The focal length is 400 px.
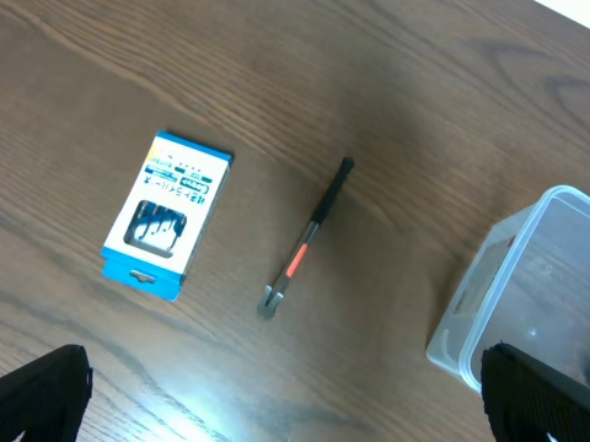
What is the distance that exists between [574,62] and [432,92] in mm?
189

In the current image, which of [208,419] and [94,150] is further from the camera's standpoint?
[94,150]

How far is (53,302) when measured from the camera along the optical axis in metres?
0.368

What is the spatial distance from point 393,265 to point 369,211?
0.198ft

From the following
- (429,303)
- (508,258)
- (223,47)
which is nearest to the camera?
(508,258)

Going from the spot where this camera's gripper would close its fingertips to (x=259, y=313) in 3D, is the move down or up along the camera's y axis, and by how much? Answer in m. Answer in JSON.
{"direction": "down", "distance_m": 0.055}

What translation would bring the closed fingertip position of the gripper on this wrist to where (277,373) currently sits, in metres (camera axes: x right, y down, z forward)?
(-0.014, 0.109, 0.276)

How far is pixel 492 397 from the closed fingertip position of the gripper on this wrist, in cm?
4.8

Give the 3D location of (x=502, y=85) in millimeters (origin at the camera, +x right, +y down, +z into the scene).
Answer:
(241, -158, 466)

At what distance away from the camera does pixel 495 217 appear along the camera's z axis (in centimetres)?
42.7

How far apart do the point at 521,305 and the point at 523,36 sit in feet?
1.061

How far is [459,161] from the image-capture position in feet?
1.439

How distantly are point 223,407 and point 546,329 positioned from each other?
12.88 inches

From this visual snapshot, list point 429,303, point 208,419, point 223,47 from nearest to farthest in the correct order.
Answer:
point 208,419 < point 429,303 < point 223,47

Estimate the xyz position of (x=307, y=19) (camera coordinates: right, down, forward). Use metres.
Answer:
(0.015, -0.236, 0.464)

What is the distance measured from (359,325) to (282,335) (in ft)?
0.248

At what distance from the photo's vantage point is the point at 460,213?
1.393 feet

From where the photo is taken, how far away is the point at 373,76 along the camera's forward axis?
0.454 m

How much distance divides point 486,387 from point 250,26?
1.499 feet

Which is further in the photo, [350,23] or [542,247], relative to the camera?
[350,23]

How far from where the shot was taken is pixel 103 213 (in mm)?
391

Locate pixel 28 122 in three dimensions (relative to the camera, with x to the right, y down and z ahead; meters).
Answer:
(-0.276, -0.103, 0.406)

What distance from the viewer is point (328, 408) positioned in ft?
1.210

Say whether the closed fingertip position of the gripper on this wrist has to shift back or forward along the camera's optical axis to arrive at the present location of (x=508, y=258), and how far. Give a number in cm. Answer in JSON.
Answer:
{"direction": "forward", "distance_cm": 21.0}

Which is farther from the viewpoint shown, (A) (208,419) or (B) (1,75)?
(B) (1,75)

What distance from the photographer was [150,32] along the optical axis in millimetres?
442

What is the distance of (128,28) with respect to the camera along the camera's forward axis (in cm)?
44.1
